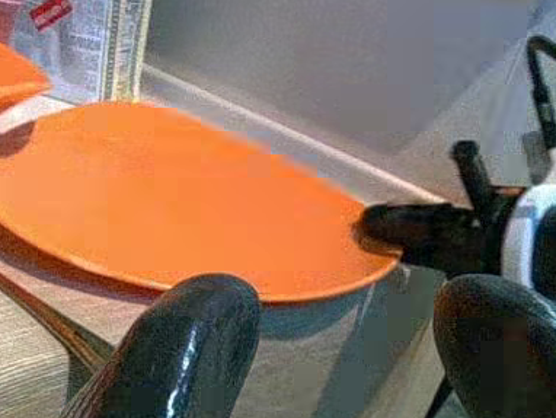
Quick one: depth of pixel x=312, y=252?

Looks like 33.4 cm.

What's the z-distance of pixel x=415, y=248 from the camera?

The depth is 32.7 cm.

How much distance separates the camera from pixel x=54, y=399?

Somewhere near 20.0 cm.

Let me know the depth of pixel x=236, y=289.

Close to 9.8 cm.

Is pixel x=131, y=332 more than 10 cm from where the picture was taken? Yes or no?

No

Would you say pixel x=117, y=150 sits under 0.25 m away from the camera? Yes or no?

No

